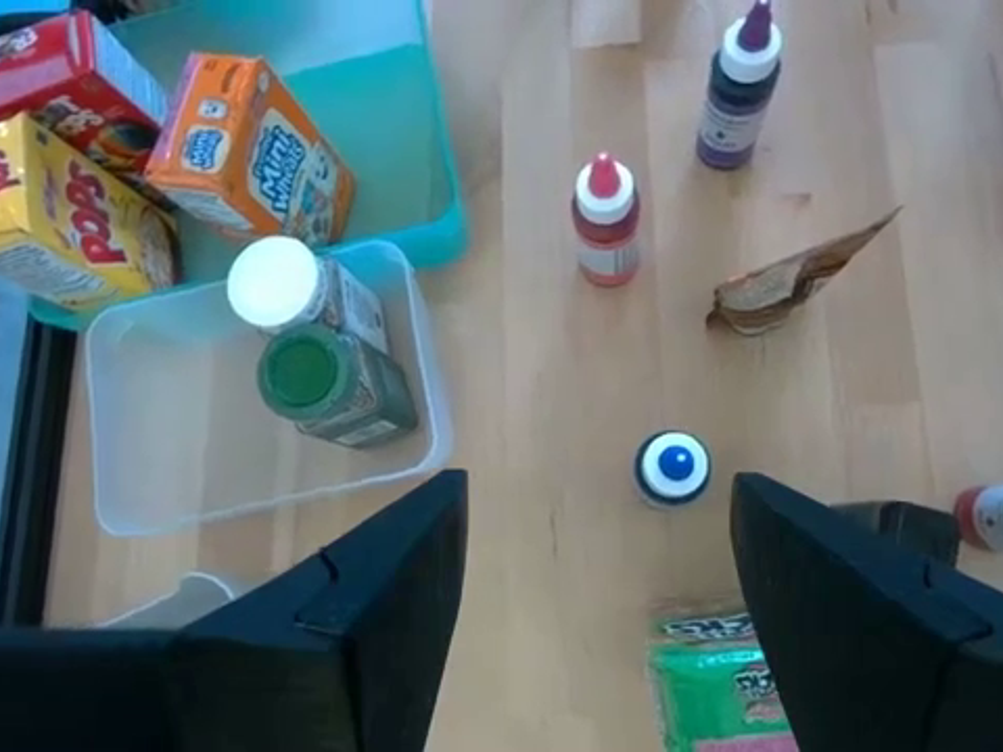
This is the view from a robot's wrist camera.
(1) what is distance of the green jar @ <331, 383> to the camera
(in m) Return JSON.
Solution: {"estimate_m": 0.303}
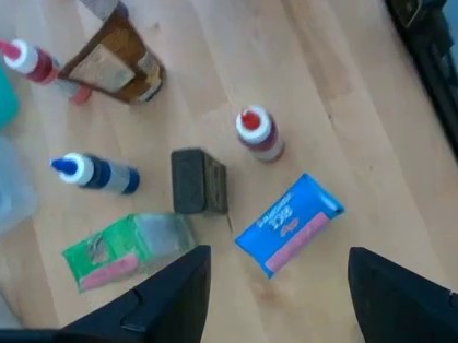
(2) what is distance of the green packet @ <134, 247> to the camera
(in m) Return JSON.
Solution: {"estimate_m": 0.274}
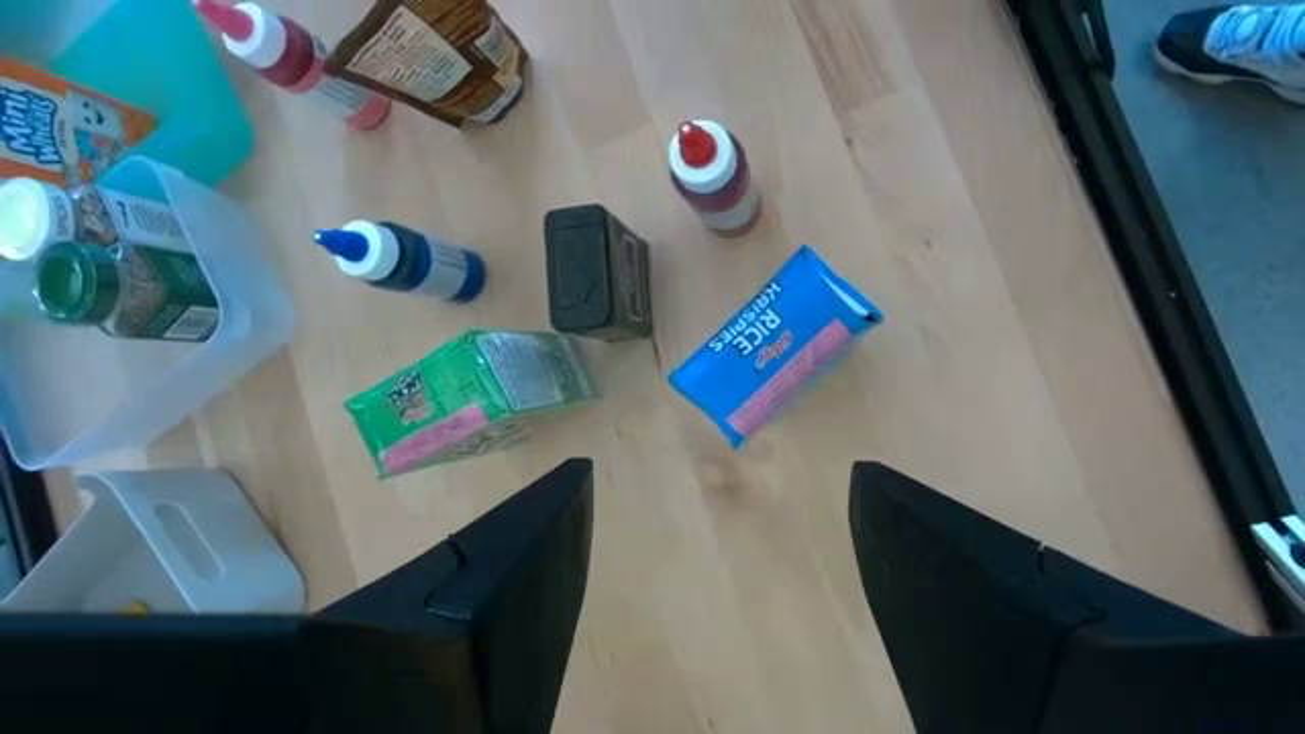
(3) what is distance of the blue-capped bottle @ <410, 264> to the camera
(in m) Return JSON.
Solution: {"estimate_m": 0.337}
